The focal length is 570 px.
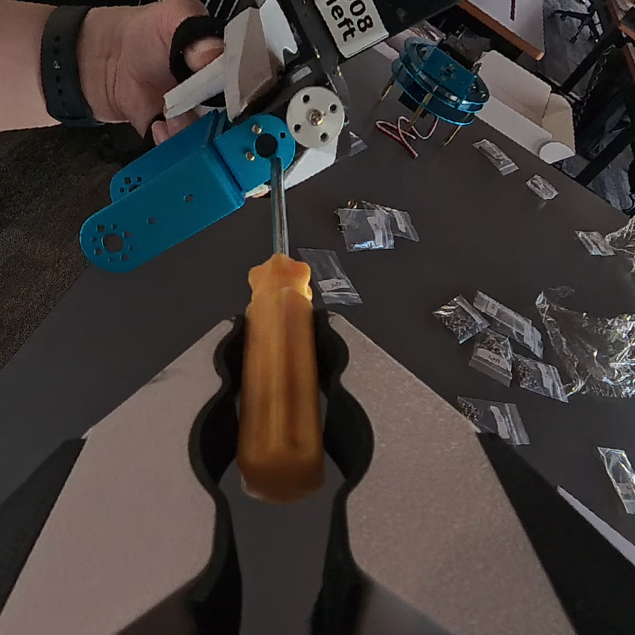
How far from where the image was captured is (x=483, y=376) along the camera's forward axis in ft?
1.688

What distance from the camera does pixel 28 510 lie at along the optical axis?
0.252ft

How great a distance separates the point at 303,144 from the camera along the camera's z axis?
0.663 feet

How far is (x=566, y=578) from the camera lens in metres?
0.070

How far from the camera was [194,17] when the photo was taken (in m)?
0.261

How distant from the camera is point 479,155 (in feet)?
2.651

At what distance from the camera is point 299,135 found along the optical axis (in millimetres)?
199
